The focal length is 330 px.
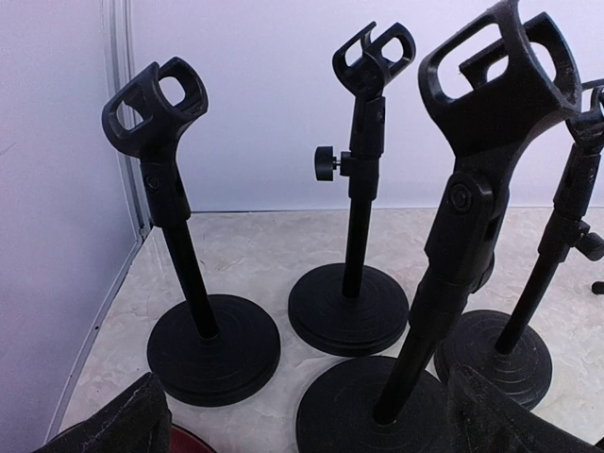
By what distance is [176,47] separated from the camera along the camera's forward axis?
380 mm

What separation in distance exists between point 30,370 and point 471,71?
13.48 inches

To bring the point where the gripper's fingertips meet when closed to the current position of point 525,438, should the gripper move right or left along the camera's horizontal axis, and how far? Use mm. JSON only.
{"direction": "right", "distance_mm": 48}

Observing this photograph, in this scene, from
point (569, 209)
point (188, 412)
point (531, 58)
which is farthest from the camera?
point (188, 412)

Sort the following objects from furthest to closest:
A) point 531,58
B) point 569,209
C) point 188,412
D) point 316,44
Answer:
point 316,44, point 188,412, point 569,209, point 531,58

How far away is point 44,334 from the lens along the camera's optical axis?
0.222 meters

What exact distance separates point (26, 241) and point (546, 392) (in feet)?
1.492

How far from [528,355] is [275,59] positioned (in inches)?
17.21

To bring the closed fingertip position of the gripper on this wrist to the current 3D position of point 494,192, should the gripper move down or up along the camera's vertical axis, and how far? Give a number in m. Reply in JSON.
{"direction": "up", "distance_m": 0.062}

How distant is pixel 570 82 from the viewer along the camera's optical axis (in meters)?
0.075

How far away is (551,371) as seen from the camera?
20.9 cm

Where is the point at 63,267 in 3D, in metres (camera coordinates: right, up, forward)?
(-0.239, -0.040, 0.272)

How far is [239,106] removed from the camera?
1.411ft

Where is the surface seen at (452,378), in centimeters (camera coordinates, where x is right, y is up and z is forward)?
(4.7, -4.8, 9.1)

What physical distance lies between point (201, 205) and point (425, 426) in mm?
433

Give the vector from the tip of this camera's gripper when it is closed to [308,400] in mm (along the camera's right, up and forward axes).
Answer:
(2, -68, 113)

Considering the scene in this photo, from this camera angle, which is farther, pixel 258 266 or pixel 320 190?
pixel 320 190

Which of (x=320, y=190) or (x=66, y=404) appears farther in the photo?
(x=320, y=190)

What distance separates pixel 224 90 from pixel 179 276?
30.3cm

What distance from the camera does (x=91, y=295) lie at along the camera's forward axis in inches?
12.45

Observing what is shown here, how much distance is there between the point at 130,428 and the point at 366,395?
0.173m

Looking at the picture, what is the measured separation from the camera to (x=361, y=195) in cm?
23.7

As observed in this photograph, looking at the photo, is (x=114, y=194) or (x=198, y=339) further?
(x=114, y=194)

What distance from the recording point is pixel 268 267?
36.3 cm

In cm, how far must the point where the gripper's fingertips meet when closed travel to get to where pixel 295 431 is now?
12.7

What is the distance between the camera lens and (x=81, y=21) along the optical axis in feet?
0.897

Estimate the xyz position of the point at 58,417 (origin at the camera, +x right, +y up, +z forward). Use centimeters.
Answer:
(-20.6, -16.1, 19.6)
